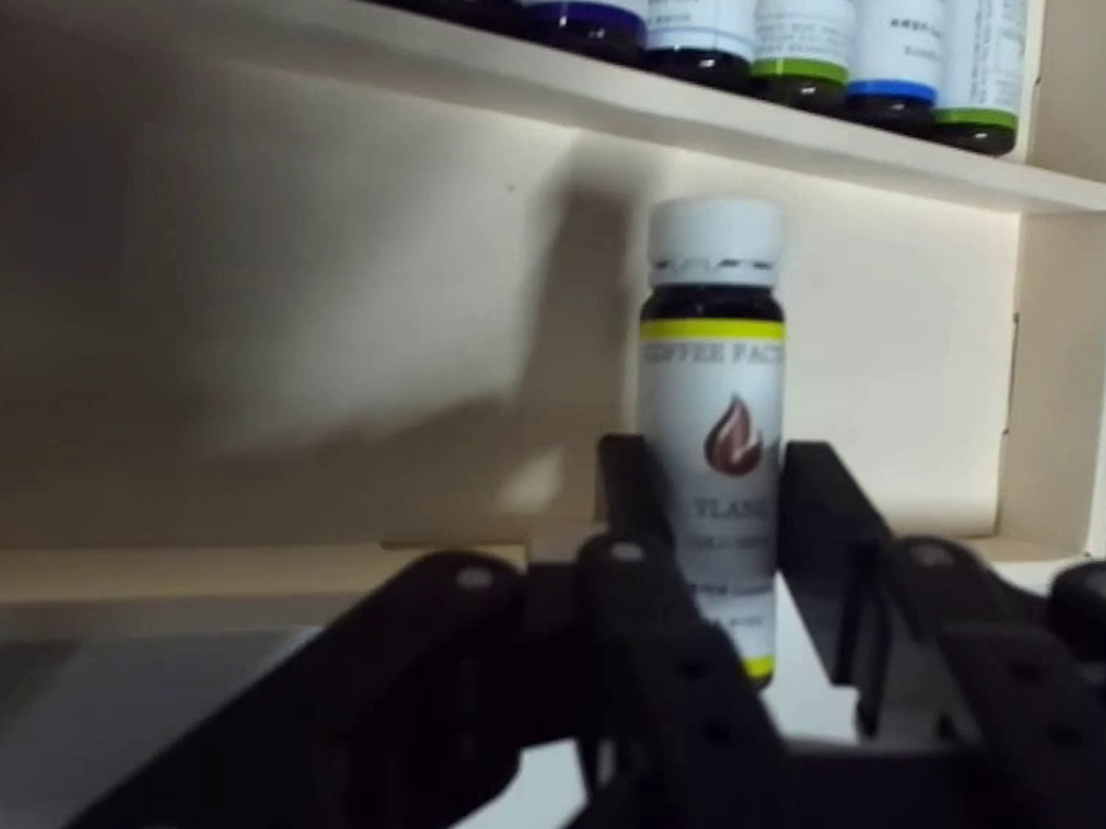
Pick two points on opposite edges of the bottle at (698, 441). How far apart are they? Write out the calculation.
True size ≈ 2.1 cm
Edge pixels: (646, 440), (782, 443)
Size in the image = √((782 - 646)² + (443 - 440)²) = 136 px
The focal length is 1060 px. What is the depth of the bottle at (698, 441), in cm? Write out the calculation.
Depth = focal length × true size / size in the image = 1060 × 2.1 / 136 = 16.4 cm
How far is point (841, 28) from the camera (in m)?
0.200
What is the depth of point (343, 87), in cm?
17.8
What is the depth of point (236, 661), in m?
0.179
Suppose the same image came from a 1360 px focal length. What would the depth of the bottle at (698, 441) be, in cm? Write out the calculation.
Depth = focal length × true size / size in the image = 1360 × 2.1 / 136 = 21.0 cm
